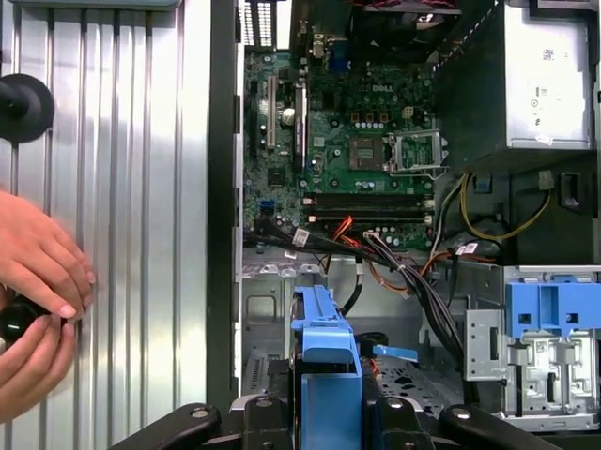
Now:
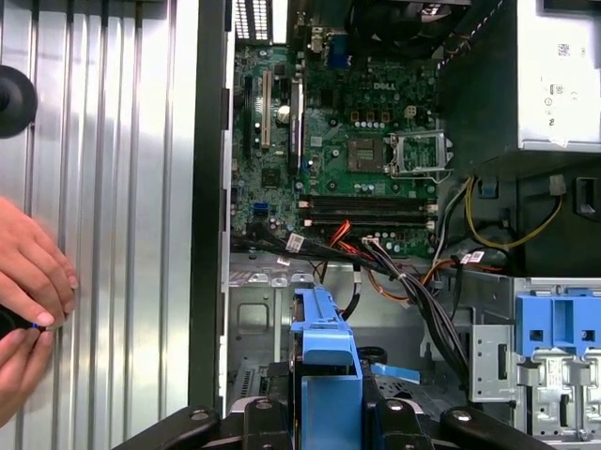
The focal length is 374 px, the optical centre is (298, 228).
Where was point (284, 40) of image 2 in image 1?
[287, 46]
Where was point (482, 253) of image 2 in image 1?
[475, 245]
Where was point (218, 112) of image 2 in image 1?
[230, 116]
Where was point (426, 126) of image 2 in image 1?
[423, 125]
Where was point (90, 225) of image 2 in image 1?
[106, 223]
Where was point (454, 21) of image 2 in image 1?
[447, 28]
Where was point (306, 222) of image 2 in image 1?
[310, 218]
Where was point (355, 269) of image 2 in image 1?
[357, 262]
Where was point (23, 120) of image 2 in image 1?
[41, 125]
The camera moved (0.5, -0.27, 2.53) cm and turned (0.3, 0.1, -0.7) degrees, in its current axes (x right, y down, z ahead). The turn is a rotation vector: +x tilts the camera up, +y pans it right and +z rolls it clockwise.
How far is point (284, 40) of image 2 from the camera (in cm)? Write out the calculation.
In image 1: (287, 46)
Lens distortion: small
With the camera's turn undone = (287, 46) rotated by (-0.3, -0.1, 0.7) degrees = (289, 48)
Disparity in y = 48 - 40 = 8 px, too small to triangulate
Estimated depth ~ 42.6 cm
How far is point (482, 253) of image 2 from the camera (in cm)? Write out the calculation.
In image 1: (475, 245)
Lens distortion: small
With the camera's turn undone = (475, 245) rotated by (-0.3, -0.1, 0.7) degrees = (474, 249)
Disparity in x = 474 - 482 = -8 px, too small to triangulate
Estimated depth ~ 35.5 cm
